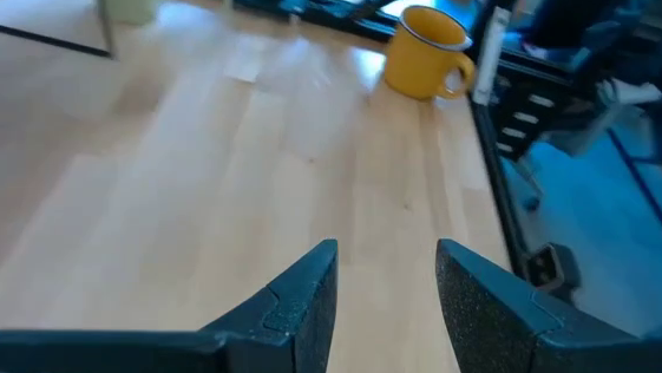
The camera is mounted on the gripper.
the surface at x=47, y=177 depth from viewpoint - 368 millimeters
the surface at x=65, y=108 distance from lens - 423 millimeters
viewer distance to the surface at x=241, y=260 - 362 millimeters
